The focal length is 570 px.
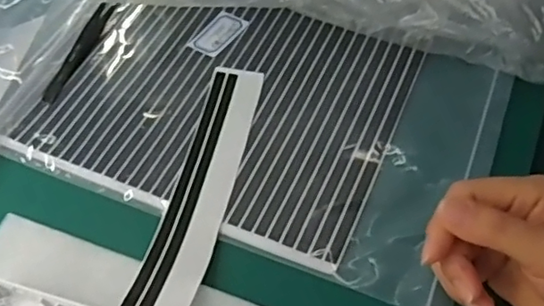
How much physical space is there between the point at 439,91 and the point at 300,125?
0.114 m

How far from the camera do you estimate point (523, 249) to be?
0.956ft

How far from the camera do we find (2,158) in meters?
0.417

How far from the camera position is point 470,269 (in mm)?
310

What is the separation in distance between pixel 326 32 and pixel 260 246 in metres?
0.201

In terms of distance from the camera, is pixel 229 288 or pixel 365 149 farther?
pixel 365 149

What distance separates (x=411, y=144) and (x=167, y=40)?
0.222m

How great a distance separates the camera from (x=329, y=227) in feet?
1.246

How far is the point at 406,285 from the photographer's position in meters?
0.351

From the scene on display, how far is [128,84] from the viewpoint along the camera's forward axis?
1.530ft

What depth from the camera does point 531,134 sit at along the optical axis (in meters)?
0.421

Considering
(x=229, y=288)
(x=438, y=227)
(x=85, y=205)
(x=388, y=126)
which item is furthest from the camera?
(x=388, y=126)

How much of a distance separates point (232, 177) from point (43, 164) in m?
0.141

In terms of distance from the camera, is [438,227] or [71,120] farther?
[71,120]

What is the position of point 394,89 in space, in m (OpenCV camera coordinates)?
(0.096, -0.049, 0.452)

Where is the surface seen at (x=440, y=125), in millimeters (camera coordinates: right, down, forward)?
(125, -20, 427)

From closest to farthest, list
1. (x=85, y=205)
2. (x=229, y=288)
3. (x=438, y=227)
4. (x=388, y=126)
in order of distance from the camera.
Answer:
(x=438, y=227) → (x=229, y=288) → (x=85, y=205) → (x=388, y=126)

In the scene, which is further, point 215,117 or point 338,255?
point 215,117

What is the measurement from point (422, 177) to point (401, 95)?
82 millimetres

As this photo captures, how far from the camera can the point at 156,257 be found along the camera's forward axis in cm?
35.5

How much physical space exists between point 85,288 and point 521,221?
25.4 centimetres

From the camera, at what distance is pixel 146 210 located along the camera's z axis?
388 mm

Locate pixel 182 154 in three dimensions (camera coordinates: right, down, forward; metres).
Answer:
(-0.065, 0.001, 0.417)
